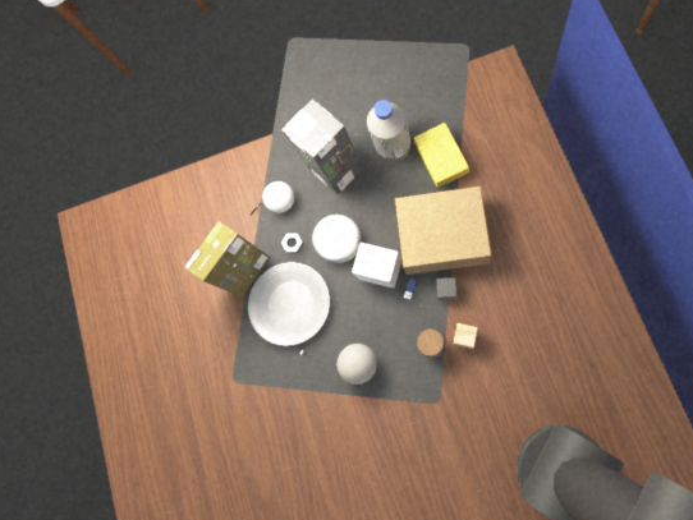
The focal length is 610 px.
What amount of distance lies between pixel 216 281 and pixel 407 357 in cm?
34.4

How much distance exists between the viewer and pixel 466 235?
1.013 m

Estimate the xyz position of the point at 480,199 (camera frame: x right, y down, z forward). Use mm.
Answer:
(228, -103, 1021)

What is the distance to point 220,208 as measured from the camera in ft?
3.881

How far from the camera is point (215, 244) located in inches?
38.63

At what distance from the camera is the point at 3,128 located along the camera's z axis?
242.0 centimetres

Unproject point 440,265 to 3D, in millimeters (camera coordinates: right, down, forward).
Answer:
(161, 9, 1034)

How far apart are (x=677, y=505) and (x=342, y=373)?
55.7cm

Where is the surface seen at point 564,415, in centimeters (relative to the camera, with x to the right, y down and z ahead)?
(35.9, 25.8, 98.8)

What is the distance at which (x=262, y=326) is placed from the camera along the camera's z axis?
110.3cm

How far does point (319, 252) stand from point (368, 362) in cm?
21.7

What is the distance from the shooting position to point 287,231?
45.15 inches

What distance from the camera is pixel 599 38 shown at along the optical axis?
1022mm

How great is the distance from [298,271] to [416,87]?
16.58 inches

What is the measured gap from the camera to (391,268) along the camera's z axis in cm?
102.1

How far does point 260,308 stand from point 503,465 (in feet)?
1.621

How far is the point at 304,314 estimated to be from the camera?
3.618 ft
